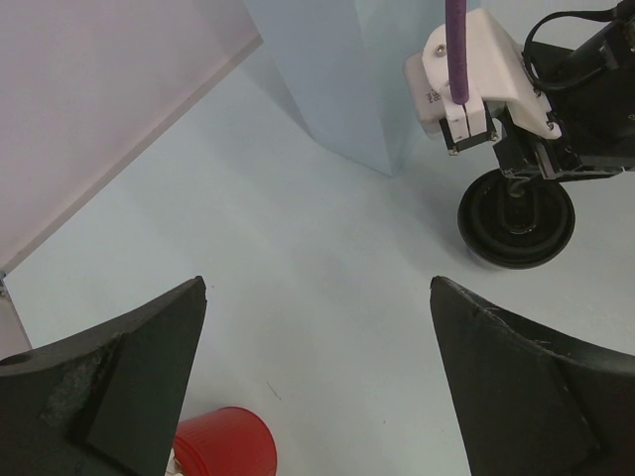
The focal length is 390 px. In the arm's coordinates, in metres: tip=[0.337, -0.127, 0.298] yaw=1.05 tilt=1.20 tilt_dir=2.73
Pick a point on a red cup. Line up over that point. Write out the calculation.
Red cup: at (228, 441)
Where the gripper would land: (390, 335)
Error right in the picture ≈ -0.142 m
Error up in the picture ≈ -0.096 m
Picture right, in the arm's axes = (cos(yaw), sin(yaw)) = (cos(1.05), sin(1.05)) = (0.498, 0.867)
Picture up, in the arm's axes = (-sin(yaw), cos(yaw)) = (-0.867, 0.498)
Move = error right × picture right + error up × picture up = -0.142 × (0.498, 0.867) + (-0.096) × (-0.867, 0.498) = (0.013, -0.171) m
Target = tip + move = (0.337, -0.127) + (0.013, -0.171) = (0.350, -0.298) m
Length of the move = √(0.013² + (-0.171)²) = 0.171 m
Already lined up (within 0.02 m)? 0.171 ≥ 0.02, so no
